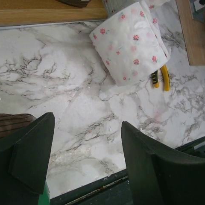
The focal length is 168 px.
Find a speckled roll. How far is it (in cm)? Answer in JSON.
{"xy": [130, 43], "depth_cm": 27.4}
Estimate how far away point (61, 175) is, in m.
0.27
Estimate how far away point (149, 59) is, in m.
0.28
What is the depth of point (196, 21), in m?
0.63
